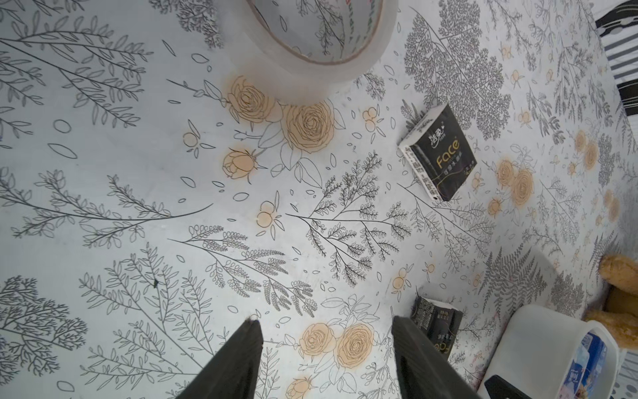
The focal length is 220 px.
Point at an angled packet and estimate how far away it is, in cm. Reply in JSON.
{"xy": [439, 152], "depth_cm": 18.2}
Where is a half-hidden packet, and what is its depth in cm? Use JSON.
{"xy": [436, 324], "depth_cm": 20.5}
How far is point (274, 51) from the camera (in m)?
0.104
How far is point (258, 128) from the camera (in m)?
0.148
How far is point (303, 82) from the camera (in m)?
0.115
